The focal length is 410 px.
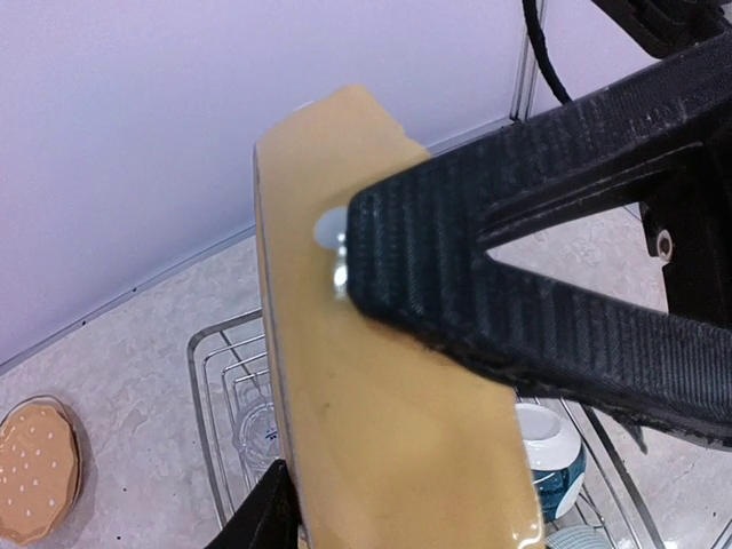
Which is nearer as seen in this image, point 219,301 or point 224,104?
point 224,104

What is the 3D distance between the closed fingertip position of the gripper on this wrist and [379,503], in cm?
4.6

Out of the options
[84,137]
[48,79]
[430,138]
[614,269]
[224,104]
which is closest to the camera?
[48,79]

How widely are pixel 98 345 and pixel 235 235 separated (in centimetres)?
27.1

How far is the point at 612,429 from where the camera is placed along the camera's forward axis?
36.8cm

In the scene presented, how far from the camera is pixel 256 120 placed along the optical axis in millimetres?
499

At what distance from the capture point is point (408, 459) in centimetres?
5.2

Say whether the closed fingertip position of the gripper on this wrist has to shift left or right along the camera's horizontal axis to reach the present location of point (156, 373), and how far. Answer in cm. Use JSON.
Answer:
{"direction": "left", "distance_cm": 27.0}

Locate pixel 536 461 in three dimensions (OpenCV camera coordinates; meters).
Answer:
(0.121, 0.133, 0.250)

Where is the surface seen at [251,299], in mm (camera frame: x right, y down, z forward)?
(-152, 31, 516)

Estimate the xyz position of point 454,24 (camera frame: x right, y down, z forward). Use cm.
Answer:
(13.8, -39.5, 54.3)

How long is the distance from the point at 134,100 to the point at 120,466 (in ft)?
1.42

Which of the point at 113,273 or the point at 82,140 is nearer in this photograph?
the point at 82,140

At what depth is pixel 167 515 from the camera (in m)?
0.35

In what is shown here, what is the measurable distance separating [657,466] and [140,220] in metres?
0.72

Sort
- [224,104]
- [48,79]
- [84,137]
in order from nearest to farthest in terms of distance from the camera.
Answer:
1. [48,79]
2. [84,137]
3. [224,104]

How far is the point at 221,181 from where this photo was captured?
535mm

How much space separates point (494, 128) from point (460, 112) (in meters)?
0.09

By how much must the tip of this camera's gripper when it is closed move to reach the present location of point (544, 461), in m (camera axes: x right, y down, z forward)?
(0.126, 0.082, 0.155)

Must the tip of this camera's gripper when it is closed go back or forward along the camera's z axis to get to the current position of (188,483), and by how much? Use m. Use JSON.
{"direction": "forward", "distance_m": 0.278}

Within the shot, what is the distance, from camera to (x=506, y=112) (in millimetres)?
755

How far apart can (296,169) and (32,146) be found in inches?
18.81

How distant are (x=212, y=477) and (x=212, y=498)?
26mm

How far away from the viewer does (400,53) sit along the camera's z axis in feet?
1.76

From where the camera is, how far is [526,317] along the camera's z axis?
0.04m

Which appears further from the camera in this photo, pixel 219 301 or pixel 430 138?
pixel 430 138

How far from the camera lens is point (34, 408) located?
385 millimetres
